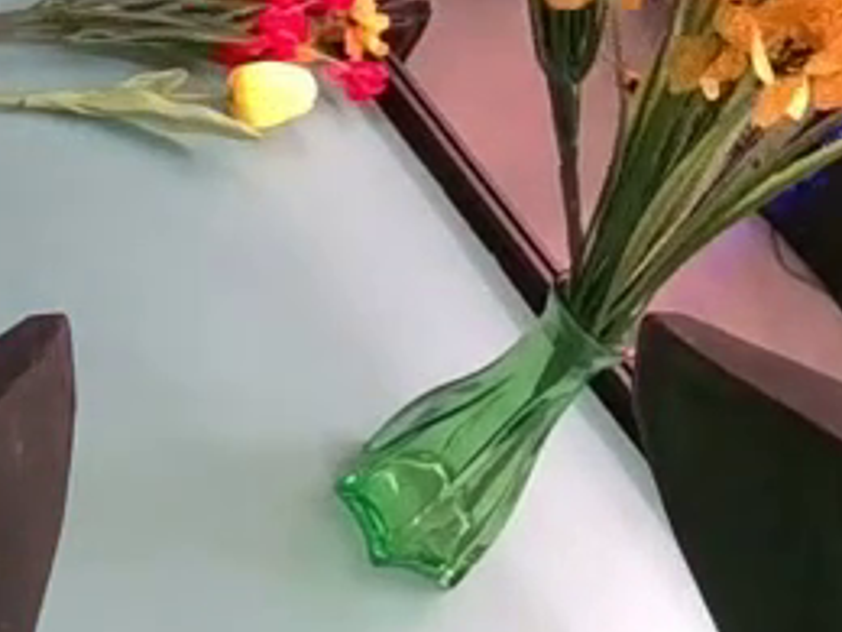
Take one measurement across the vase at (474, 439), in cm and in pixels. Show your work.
Real size ~ 4.6 cm
Edges: (422, 396), (527, 483)
Size in the image = sqrt((527 - 422)**2 + (483 - 396)**2) = 136 px
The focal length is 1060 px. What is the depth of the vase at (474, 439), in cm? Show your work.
Distance = focal length * real size / size in the image = 1060 * 4.6 / 136 = 35.9 cm
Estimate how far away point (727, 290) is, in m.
2.560
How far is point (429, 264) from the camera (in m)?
0.541
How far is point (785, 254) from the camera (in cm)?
282.5
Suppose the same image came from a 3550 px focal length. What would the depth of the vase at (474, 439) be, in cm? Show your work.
Distance = focal length * real size / size in the image = 3550 * 4.6 / 136 = 120.1 cm
